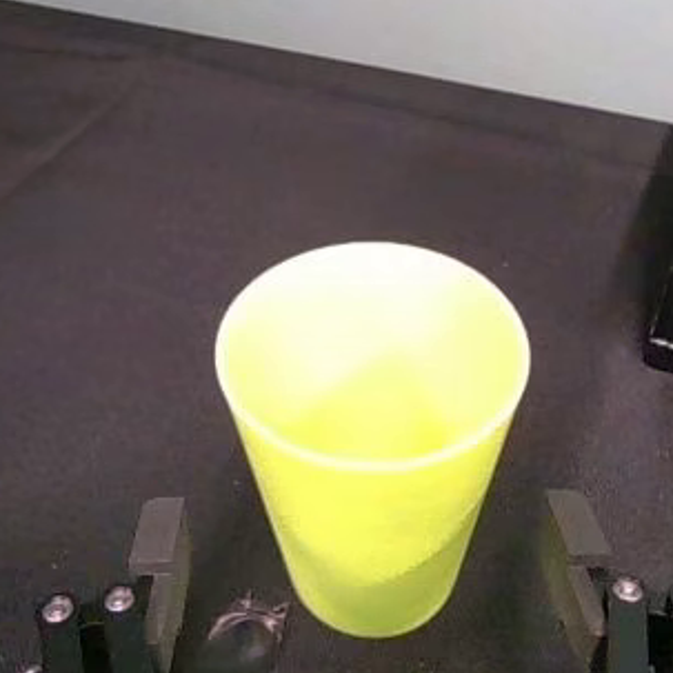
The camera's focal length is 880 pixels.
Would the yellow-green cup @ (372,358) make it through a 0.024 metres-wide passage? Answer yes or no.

no

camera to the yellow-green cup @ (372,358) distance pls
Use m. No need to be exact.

Somewhere near 0.21 metres.

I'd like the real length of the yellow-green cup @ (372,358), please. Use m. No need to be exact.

Looks like 0.08 metres.

